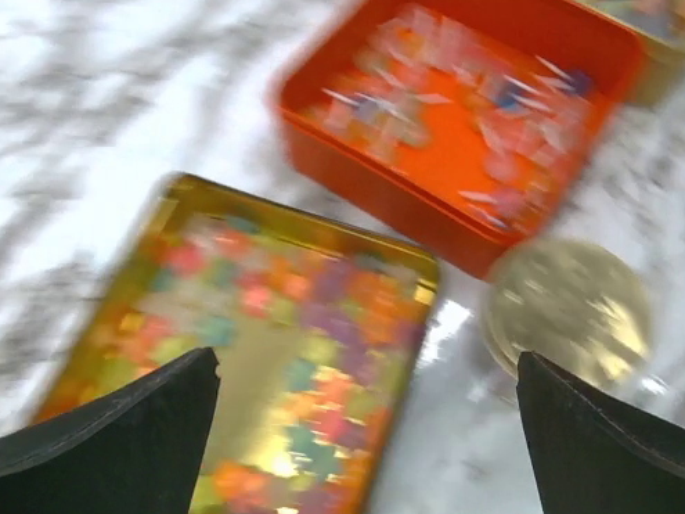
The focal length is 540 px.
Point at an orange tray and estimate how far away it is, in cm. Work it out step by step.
Pixel: (522, 20)
Edges: (339, 24), (579, 170)
Apparent size = √((579 - 339)² + (170 - 24)²) = 281 px
Physical size ≈ 19.3 cm
Depth = focal length × physical size / apparent size = 540 × 19.3 / 281 = 37.1 cm
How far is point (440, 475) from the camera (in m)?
0.30
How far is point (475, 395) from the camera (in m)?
0.32
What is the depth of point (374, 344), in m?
0.32
